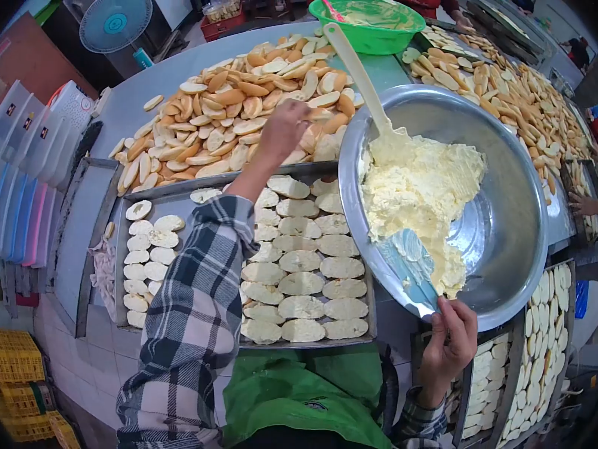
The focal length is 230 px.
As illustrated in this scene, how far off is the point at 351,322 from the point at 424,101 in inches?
18.66

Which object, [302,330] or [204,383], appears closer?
[204,383]

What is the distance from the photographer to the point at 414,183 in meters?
0.443

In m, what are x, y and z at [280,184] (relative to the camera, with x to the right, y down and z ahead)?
(-0.040, -0.085, 0.487)

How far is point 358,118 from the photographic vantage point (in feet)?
1.226

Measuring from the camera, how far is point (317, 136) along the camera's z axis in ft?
1.758

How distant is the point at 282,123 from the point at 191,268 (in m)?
0.258

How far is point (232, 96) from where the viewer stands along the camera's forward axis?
51.4cm

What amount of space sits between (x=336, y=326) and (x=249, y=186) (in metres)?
0.298

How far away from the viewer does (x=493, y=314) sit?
0.243m

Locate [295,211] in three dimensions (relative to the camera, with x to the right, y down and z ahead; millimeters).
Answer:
(-8, -27, 480)

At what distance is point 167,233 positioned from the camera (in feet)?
1.623

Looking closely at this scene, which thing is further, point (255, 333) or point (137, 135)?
point (137, 135)

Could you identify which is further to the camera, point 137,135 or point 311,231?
point 137,135

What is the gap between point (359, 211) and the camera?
1.067ft

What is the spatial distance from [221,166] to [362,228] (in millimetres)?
363

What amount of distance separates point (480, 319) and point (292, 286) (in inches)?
13.69

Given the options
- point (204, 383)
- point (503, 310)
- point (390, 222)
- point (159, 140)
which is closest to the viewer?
point (204, 383)

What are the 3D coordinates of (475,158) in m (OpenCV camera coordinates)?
(0.432, -0.163, 0.422)

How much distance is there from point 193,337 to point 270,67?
674mm

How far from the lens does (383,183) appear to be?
1.445 ft

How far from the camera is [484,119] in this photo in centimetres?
36.1

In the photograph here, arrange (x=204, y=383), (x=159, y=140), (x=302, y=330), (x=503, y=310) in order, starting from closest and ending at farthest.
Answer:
(x=204, y=383) < (x=503, y=310) < (x=302, y=330) < (x=159, y=140)
